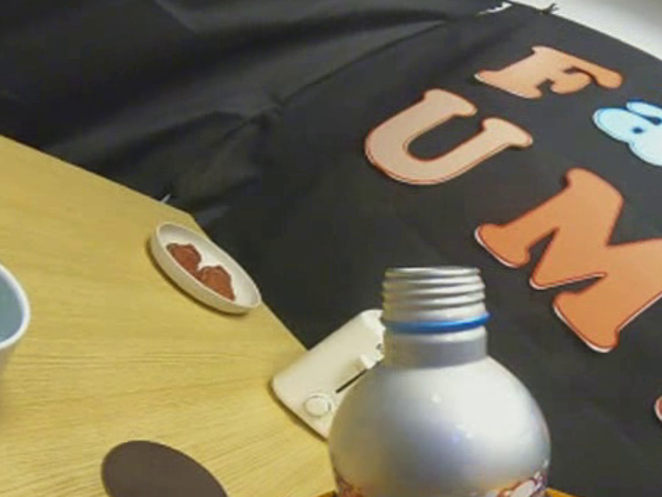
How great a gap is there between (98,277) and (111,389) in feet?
0.525

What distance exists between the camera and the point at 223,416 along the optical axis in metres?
0.386

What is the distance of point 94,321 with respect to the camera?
34.8 cm

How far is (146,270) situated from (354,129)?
1.869 feet

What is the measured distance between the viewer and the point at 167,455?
27.5 cm

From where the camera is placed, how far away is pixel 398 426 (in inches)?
3.90

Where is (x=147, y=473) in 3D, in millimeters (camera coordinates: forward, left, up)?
(244, 126, -153)

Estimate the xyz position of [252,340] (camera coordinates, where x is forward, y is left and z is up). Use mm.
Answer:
(590, 106, -135)

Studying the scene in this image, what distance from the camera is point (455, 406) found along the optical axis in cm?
9.8

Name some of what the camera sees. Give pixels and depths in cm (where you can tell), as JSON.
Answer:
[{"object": "silver aluminium bottle", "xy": [440, 472], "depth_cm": 9.0}, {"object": "wooden table", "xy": [81, 375], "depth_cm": 28.0}, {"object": "small oval dish", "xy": [203, 266]}, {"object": "dark brown round coaster", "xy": [165, 492], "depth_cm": 24.1}]

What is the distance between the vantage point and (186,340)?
0.451 m

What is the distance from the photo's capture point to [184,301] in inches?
20.49

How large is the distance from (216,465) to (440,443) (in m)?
0.283

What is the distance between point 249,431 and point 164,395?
103 mm

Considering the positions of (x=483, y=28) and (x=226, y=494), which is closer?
(x=226, y=494)

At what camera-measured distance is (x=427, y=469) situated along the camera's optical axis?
91 mm

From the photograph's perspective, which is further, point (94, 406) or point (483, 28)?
point (483, 28)
